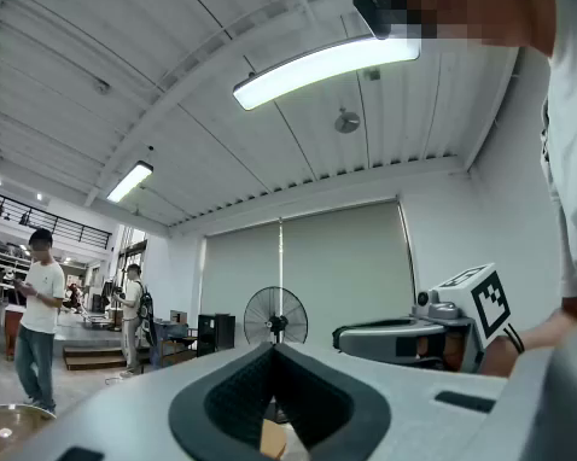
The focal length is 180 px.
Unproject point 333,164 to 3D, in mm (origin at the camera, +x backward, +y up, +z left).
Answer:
(-2348, 862, -592)

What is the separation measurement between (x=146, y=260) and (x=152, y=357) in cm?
277.8

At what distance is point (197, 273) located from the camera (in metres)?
3.259

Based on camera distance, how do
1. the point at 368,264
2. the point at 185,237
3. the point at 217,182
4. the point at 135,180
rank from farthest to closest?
the point at 185,237 > the point at 217,182 > the point at 368,264 > the point at 135,180

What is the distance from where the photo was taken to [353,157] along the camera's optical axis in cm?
221.3

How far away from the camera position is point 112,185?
2179 millimetres

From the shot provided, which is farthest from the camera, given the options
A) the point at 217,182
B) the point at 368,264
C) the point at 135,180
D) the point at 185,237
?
the point at 185,237

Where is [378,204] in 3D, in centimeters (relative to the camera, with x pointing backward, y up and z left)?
(-252.3, 38.7, -128.2)

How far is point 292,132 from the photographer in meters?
1.850

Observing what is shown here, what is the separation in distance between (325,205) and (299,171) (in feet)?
2.049

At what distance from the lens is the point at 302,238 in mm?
2795

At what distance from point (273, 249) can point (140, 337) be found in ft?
10.760

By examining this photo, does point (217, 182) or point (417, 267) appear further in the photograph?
point (217, 182)

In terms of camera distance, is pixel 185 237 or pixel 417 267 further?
pixel 185 237

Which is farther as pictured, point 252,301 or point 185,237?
point 185,237

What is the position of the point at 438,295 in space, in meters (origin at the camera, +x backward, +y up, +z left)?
(-0.178, -0.071, -0.180)

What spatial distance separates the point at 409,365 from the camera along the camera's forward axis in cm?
13.5

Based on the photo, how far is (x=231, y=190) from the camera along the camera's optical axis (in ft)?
9.118

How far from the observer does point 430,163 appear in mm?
2083

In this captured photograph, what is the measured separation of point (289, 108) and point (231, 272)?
2628mm

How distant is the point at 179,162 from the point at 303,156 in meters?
1.569

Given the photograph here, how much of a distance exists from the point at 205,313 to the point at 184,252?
1380 mm

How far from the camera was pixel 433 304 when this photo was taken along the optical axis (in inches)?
6.81
